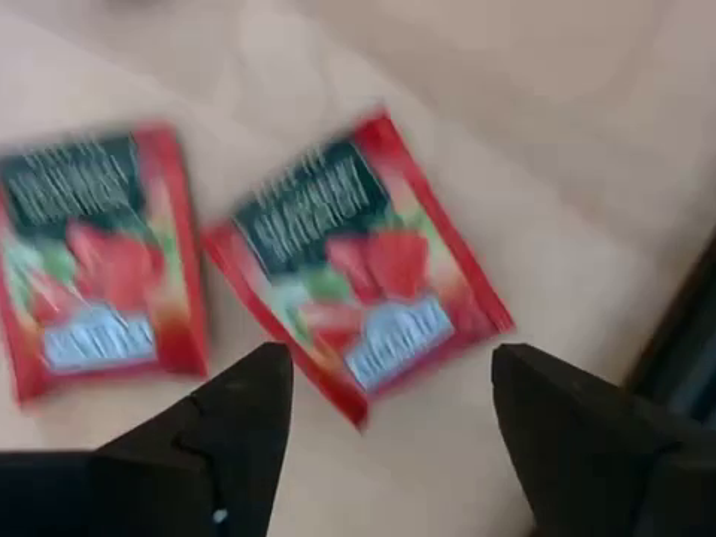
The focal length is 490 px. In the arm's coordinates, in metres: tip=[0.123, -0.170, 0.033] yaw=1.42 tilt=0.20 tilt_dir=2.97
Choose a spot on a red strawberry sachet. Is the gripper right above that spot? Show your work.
Red strawberry sachet: at (340, 254)
Going straight down, the gripper lands at: (380, 313)
Offset right in the picture ≈ -0.012 m
Offset up in the picture ≈ 0.017 m
Picture right, in the arm's axes = (cos(yaw), sin(yaw)) = (cos(1.42), sin(1.42)) = (0.150, 0.989)
Picture up, in the arm's axes = (-sin(yaw), cos(yaw)) = (-0.989, 0.150)
Move = offset right * picture right + offset up * picture up = -0.012 * (0.150, 0.989) + 0.017 * (-0.989, 0.150) = (-0.019, -0.009) m
Target = tip + move = (0.123, -0.170) + (-0.019, -0.009) = (0.104, -0.179) m
Distance to move = sqrt((-0.019)^2 + (-0.009)^2) = 0.021 m
Lined up (within 0.02 m)? 0.021 >= 0.02, so no
